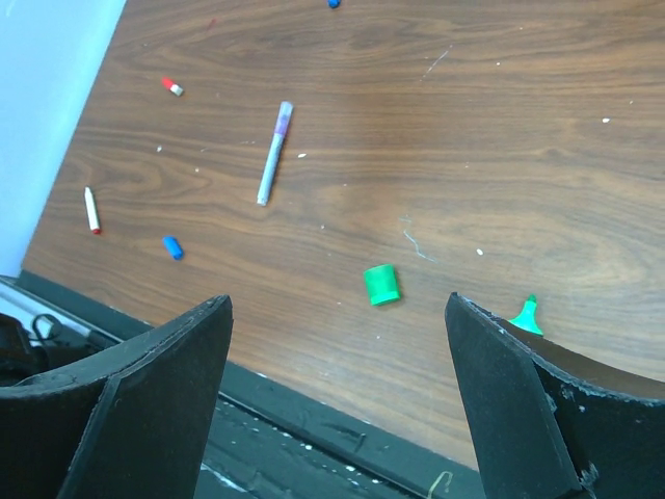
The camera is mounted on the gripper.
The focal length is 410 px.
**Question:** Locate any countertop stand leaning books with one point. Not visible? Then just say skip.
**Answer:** skip

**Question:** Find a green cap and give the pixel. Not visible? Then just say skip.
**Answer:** [381, 284]

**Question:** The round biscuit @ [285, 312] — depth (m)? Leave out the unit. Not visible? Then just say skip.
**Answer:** skip

